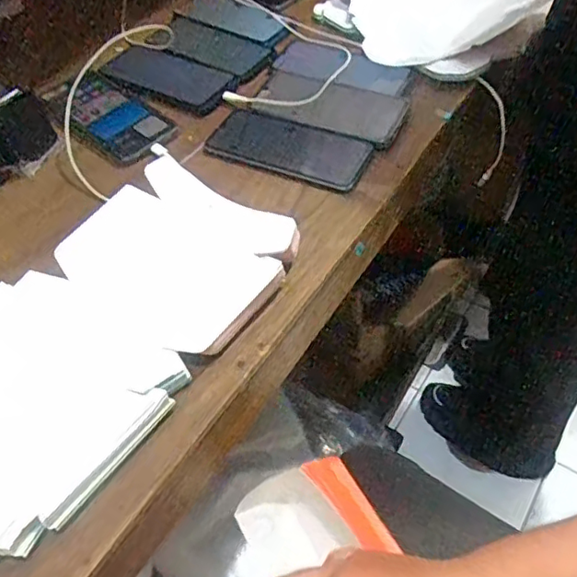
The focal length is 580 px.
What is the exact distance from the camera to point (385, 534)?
43.6 centimetres

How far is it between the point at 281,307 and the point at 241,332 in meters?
0.046

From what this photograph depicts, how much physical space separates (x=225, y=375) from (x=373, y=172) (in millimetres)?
255

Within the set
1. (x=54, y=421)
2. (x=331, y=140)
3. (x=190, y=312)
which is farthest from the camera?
(x=331, y=140)

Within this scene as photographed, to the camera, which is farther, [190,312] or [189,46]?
[189,46]

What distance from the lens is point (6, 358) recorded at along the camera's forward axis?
44.4 centimetres

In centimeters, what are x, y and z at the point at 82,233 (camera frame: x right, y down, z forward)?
(-17.8, -4.8, 50.4)

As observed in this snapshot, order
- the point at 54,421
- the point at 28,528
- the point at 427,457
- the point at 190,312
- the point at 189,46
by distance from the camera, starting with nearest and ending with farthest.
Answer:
the point at 28,528 → the point at 54,421 → the point at 190,312 → the point at 189,46 → the point at 427,457

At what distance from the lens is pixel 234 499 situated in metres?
0.793

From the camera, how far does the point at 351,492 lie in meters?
0.439

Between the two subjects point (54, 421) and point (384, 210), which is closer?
point (54, 421)

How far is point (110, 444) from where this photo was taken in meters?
0.389

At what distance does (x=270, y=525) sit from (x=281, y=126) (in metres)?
0.401

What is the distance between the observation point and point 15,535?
13.72 inches

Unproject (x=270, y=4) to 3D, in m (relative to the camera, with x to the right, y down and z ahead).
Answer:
(-0.024, -0.377, 0.772)

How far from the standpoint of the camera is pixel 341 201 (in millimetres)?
557

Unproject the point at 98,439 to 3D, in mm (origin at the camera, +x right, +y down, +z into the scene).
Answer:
(-128, 102, 391)

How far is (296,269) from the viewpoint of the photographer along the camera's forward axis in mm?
514

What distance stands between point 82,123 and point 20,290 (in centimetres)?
23.5

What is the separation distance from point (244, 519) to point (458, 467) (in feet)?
2.642

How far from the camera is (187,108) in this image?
0.634 m

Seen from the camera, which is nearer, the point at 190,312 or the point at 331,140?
the point at 190,312

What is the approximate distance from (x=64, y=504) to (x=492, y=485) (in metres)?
1.002
